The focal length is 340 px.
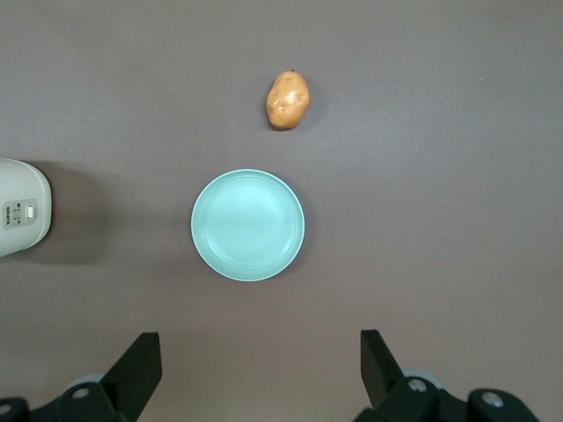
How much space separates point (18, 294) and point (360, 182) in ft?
2.21

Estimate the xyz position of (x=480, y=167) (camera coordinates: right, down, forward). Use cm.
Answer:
(34.7, -7.9, 59.8)

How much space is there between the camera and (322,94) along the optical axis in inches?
23.07

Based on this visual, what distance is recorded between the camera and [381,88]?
0.58 metres

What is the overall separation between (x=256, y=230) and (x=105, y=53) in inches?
15.98

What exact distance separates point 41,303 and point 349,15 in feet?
2.52

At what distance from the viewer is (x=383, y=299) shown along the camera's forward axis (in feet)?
2.06

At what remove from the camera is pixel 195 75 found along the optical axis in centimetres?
58.5

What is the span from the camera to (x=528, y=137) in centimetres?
59.0

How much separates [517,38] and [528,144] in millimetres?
181

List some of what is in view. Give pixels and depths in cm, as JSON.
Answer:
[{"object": "small button panel", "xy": [19, 214], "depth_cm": 52.5}, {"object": "pale green plate", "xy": [248, 225], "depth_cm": 60.6}, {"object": "potato", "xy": [288, 99], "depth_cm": 53.5}]

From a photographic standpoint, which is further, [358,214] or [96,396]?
[358,214]

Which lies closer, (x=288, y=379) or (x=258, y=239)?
(x=258, y=239)

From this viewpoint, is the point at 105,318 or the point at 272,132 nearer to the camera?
the point at 272,132

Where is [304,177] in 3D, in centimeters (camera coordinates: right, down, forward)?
(3.4, -6.1, 60.4)

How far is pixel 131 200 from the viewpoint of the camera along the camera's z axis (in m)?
0.61

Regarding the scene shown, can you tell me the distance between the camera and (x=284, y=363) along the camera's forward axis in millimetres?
648

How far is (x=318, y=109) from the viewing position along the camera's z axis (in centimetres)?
58.9
